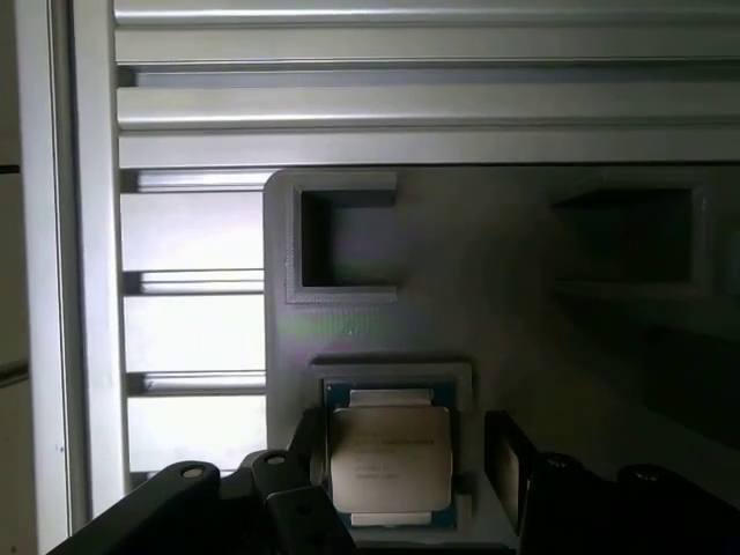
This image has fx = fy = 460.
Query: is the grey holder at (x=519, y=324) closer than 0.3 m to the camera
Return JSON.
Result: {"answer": true}
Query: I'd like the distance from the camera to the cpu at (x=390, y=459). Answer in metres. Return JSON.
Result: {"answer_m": 0.158}
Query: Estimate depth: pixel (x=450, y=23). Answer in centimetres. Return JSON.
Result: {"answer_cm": 17.4}
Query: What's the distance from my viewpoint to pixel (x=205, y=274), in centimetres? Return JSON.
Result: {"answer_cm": 17.7}
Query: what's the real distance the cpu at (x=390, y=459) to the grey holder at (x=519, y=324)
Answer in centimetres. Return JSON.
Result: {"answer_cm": 6.9}
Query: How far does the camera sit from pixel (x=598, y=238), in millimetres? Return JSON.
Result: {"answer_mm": 171}
